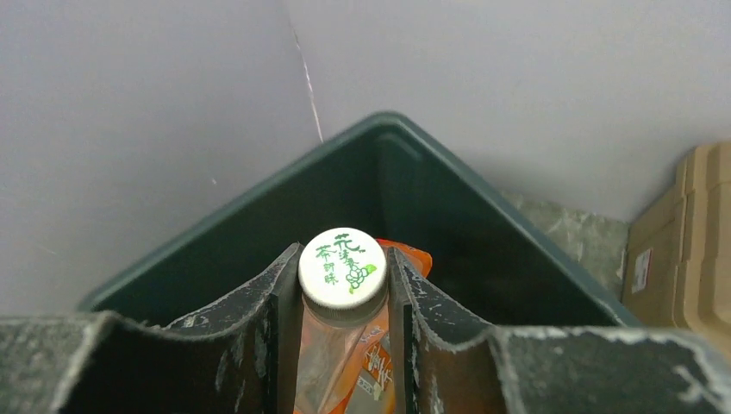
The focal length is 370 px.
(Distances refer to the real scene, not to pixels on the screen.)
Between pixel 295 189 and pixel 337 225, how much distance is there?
0.079 meters

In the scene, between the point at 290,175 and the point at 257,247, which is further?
the point at 257,247

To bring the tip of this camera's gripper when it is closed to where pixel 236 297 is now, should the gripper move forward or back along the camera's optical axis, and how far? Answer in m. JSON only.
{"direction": "back", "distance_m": 0.059}

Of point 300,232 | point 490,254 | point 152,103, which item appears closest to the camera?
point 490,254

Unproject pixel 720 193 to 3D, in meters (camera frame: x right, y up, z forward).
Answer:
(0.360, 0.016, 0.372)

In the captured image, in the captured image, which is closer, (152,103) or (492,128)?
(152,103)

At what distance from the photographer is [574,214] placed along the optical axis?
1.965ft

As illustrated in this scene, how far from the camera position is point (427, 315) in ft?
0.262

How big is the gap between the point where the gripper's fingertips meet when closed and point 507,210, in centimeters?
13.3

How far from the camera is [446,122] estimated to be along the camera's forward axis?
55.7cm

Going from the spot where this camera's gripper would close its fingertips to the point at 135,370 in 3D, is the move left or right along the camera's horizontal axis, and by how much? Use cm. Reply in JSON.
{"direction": "left", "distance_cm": 1.9}

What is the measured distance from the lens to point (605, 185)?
0.542m

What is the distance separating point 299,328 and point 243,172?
41.2cm

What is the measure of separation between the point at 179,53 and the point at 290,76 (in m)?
0.212

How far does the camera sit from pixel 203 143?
1.344ft

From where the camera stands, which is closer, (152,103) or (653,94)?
(152,103)

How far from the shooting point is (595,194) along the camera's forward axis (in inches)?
22.20

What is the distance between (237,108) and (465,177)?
31.5 centimetres

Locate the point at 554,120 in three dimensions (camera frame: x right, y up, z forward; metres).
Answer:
(0.247, 0.115, 0.480)

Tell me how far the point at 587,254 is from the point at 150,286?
580 millimetres

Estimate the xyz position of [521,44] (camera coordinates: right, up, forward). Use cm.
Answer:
(17.3, 18.3, 40.9)

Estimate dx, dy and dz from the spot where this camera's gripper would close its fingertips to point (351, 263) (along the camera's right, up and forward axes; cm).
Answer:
(0.2, 0.0, -2.9)

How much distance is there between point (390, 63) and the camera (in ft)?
1.654

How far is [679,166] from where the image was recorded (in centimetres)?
44.4

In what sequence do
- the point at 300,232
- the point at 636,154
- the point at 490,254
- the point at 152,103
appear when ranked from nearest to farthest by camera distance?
the point at 490,254
the point at 300,232
the point at 152,103
the point at 636,154

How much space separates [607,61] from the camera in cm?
38.9

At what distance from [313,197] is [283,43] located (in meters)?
0.313
